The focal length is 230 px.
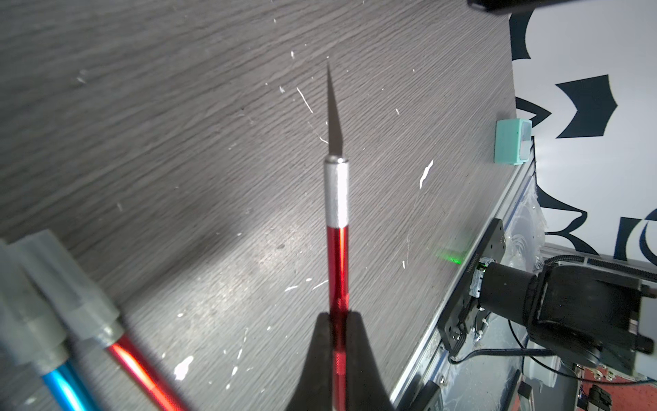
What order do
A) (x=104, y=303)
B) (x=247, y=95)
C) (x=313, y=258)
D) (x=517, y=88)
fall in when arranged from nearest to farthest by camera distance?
(x=104, y=303) < (x=247, y=95) < (x=313, y=258) < (x=517, y=88)

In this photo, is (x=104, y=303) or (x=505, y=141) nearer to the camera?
(x=104, y=303)

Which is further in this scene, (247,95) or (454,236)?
(454,236)

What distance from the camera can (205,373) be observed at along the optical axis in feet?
0.407

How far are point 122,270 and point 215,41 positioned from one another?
0.106m

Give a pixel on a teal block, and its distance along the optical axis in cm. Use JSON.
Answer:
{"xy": [512, 141], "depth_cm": 33.5}

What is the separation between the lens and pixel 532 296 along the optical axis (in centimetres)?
26.9

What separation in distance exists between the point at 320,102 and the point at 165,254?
0.118 m

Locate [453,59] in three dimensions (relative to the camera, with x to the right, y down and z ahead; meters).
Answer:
(0.131, -0.142, 0.251)

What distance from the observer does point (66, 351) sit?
0.297 feet

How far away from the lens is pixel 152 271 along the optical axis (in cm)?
10.5

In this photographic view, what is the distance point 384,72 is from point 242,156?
5.17 inches

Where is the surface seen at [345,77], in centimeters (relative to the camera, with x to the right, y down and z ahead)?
(0.8, -7.9, 16.1)

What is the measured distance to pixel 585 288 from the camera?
23.1 centimetres

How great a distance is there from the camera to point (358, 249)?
18.8 centimetres

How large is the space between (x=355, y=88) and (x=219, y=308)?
0.159 m

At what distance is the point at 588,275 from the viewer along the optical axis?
0.768 feet

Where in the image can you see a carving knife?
(337, 249)

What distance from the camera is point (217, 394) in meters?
0.129
